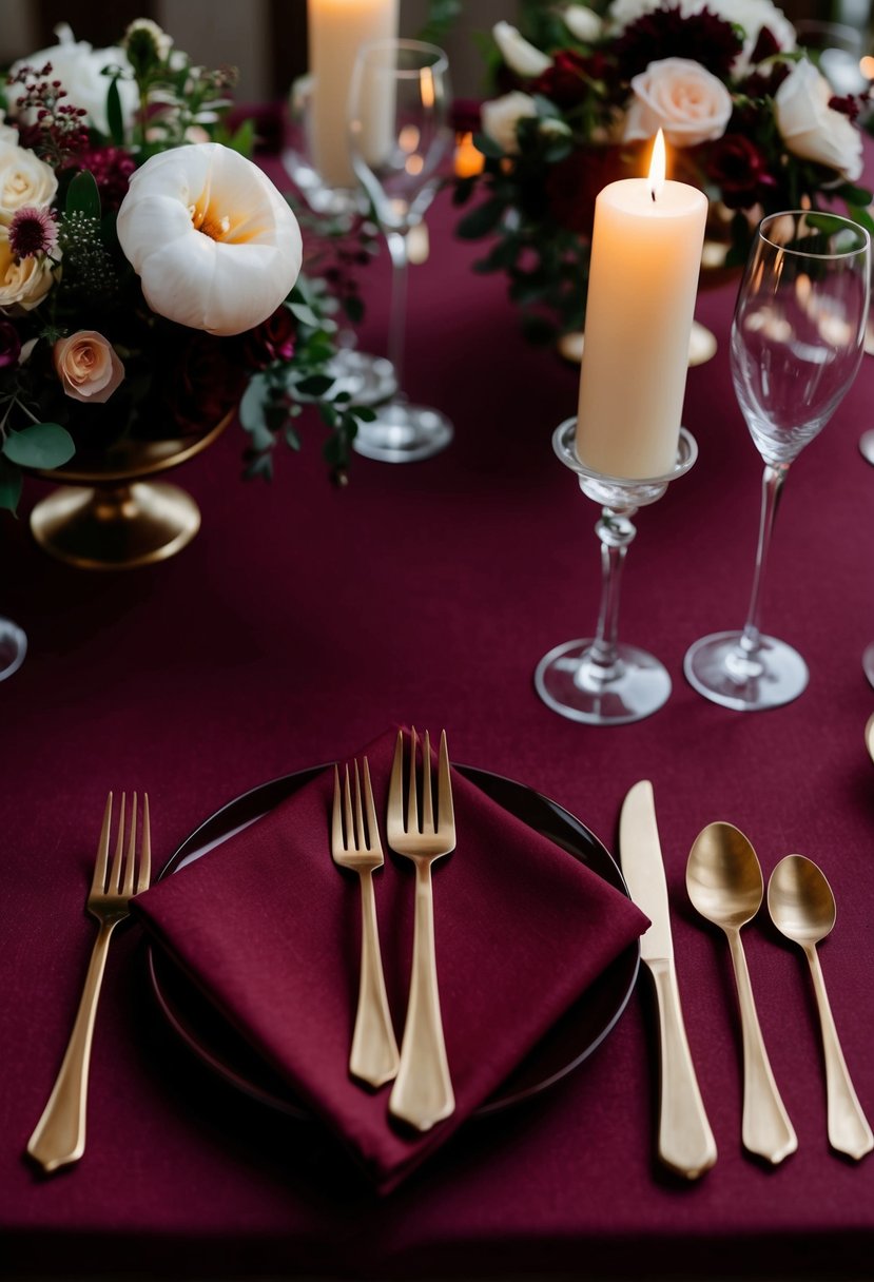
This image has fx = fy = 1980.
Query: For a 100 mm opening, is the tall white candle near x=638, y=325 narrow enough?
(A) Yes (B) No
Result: A
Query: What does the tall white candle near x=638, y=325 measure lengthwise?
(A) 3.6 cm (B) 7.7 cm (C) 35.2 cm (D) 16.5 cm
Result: D
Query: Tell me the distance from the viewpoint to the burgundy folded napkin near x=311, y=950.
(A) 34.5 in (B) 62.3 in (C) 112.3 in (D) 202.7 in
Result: A
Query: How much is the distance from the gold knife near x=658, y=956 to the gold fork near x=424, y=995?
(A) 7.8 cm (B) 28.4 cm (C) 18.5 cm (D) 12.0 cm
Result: D
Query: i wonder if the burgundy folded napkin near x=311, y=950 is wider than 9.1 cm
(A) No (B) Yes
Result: B
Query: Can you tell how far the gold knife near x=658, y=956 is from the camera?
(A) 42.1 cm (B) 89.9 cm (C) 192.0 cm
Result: B
